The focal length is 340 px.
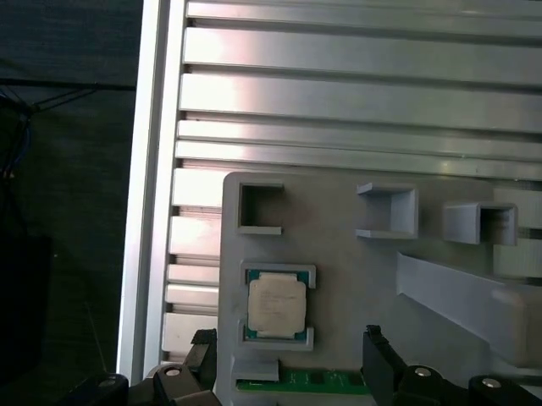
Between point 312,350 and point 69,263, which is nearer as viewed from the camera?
point 312,350

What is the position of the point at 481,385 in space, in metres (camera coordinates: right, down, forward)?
(0.062, 0.053, 0.098)

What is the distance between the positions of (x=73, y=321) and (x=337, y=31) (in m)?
1.23

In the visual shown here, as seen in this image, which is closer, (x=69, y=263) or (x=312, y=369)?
(x=312, y=369)

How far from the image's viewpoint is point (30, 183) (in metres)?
1.15

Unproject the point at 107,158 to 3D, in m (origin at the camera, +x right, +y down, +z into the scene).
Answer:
(-0.559, -0.165, 1.152)

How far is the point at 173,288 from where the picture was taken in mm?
276

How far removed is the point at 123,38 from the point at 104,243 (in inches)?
28.37

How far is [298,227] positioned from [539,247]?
198 millimetres

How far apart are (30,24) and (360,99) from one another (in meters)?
1.41

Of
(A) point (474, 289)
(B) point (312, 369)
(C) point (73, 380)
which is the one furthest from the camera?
(C) point (73, 380)

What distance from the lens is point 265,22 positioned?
0.28 m

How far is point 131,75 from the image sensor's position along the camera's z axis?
116.5 cm

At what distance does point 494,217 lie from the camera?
0.24 meters

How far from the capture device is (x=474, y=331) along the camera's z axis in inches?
6.53

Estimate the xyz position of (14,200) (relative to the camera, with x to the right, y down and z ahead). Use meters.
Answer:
(-0.861, -0.022, 1.124)

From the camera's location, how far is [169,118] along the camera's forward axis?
27.9cm

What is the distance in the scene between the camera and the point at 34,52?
3.865 ft

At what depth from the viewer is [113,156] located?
115.2 cm

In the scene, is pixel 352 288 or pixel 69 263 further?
pixel 69 263

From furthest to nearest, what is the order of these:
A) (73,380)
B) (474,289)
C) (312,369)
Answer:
(73,380), (312,369), (474,289)

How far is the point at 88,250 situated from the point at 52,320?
26.6cm

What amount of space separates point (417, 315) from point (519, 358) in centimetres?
14.3
